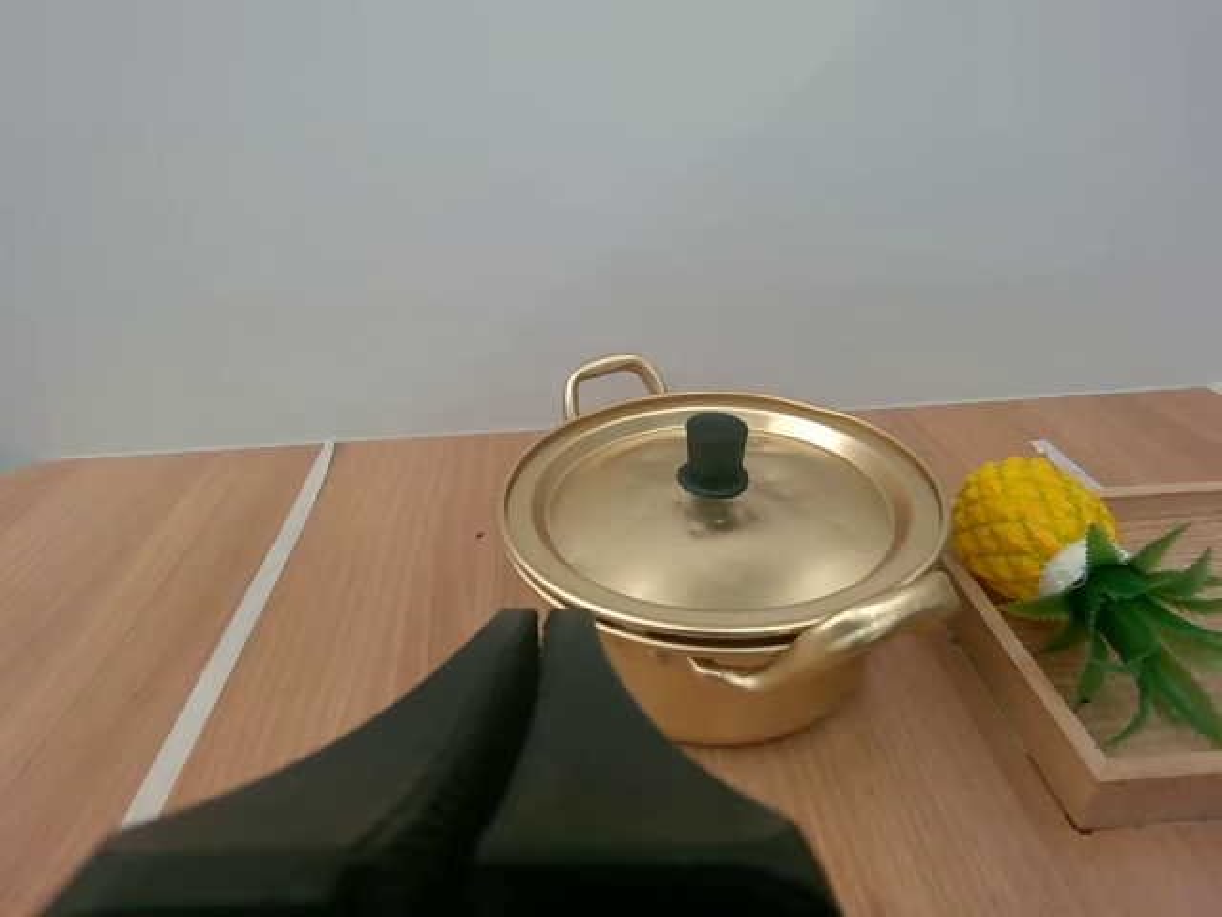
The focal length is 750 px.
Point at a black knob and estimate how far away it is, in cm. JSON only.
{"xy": [715, 472], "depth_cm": 27.7}
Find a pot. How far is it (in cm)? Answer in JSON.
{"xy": [749, 539], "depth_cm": 25.8}
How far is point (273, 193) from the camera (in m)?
0.410
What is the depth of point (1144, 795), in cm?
23.4
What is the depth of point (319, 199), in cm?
41.3
